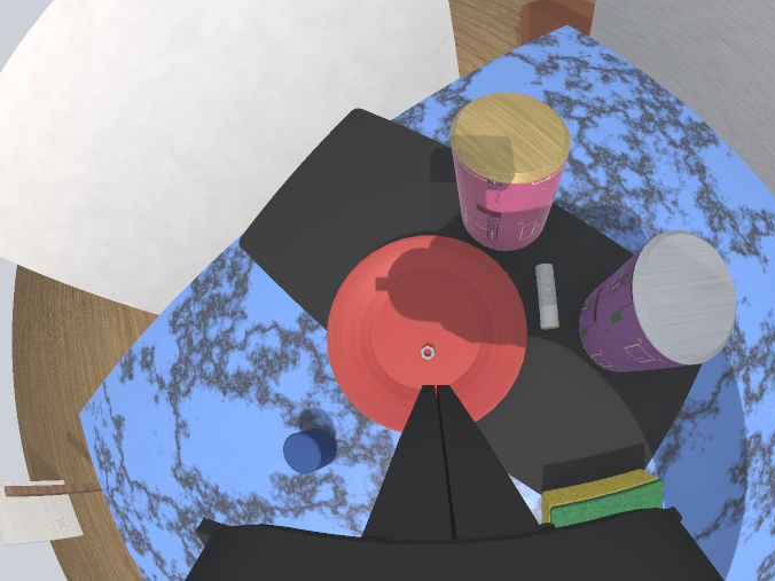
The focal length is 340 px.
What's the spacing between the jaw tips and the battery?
About 5.3 inches straight-line.
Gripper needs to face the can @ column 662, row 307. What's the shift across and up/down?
4.4 inches to the right and 1.5 inches up in the gripper frame.
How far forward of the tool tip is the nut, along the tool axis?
4.0 inches in the pointing direction.
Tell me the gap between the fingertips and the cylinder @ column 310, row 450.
5.6 inches, roughly.
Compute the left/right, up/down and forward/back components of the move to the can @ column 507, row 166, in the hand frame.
1.6 inches to the right, 4.2 inches up and 1.7 inches forward, gripper frame.
